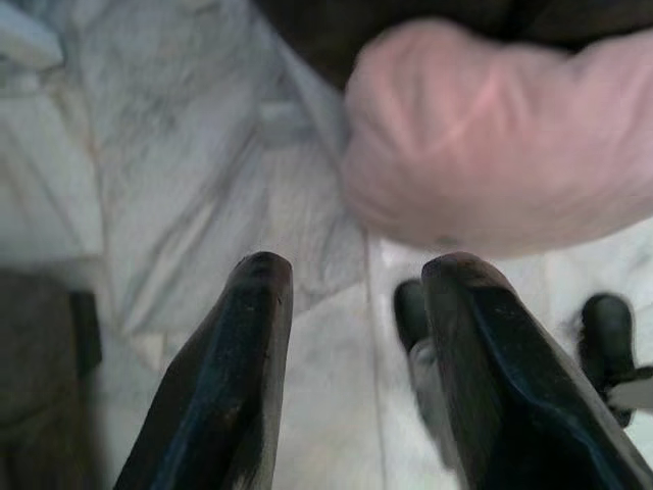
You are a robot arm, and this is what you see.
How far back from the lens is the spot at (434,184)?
15.4 in.
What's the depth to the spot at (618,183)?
14.5 in.
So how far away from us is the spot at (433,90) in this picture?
13.1 in.
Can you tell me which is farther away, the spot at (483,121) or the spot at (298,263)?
The spot at (298,263).
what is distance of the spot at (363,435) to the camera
25.1 in.
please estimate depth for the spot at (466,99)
13.2 in.
